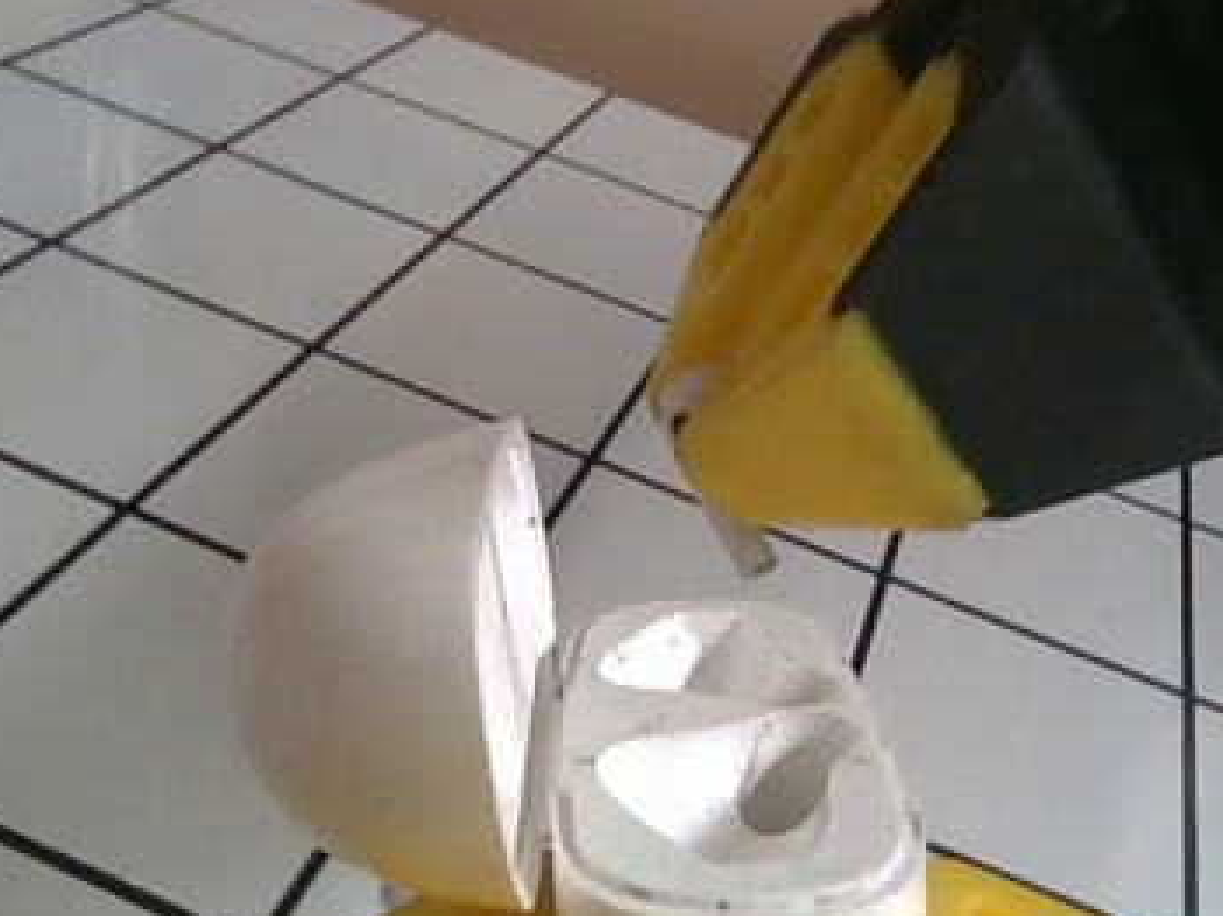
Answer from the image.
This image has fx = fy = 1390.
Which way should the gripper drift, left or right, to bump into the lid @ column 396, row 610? left
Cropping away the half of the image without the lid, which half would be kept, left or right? left
